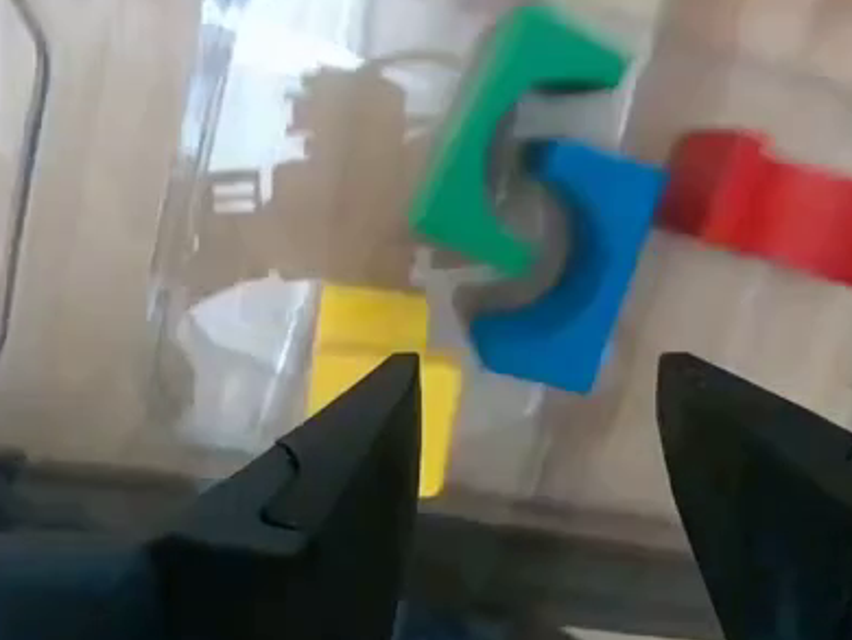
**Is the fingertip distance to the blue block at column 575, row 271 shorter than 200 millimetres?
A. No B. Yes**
B

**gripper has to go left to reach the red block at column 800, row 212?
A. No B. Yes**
A

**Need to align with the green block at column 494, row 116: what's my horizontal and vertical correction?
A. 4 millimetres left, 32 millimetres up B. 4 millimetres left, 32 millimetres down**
A

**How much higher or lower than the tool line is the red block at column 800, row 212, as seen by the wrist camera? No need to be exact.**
3 millimetres up.

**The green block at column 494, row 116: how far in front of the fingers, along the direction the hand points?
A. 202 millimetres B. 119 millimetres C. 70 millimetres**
C

